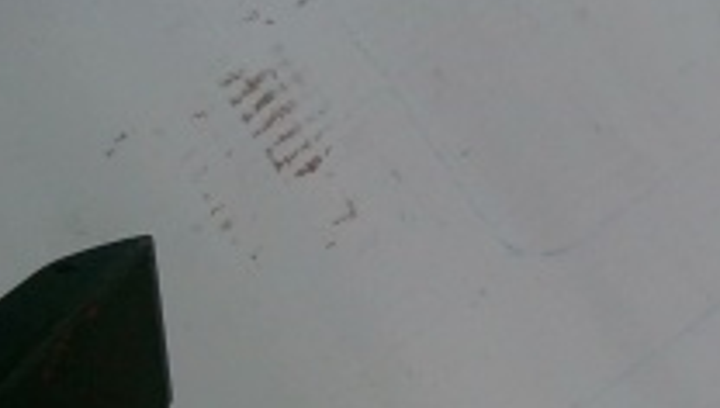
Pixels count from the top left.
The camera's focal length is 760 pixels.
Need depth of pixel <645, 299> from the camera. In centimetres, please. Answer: 39.4 cm
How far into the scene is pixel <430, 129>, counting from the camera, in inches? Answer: 16.4 in
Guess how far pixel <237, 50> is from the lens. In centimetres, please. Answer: 43.2 cm
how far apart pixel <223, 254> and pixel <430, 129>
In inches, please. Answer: 5.2 in
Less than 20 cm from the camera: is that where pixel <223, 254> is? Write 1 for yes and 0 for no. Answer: 0
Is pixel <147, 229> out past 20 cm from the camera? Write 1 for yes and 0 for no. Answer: 1
